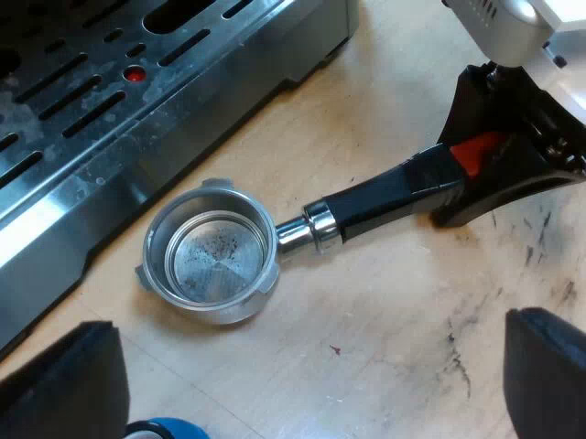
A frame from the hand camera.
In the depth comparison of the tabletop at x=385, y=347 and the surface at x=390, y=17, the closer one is the tabletop at x=385, y=347.
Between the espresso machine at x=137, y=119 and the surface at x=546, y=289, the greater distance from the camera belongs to the surface at x=546, y=289.
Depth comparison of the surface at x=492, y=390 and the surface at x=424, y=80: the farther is the surface at x=424, y=80.
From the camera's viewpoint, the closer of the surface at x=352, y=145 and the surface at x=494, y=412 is the surface at x=494, y=412.
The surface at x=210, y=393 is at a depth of 26 centimeters.
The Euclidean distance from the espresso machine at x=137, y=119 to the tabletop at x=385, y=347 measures 16 centimeters.
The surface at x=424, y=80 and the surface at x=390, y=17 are 6 centimeters apart.
